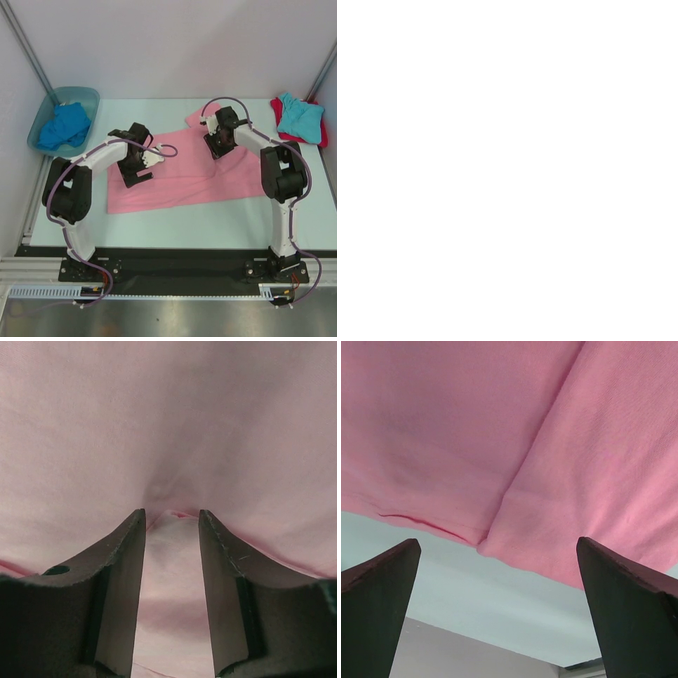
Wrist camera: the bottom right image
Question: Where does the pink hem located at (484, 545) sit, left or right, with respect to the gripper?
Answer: left

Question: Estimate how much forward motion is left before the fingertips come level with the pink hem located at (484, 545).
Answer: approx. 36 mm

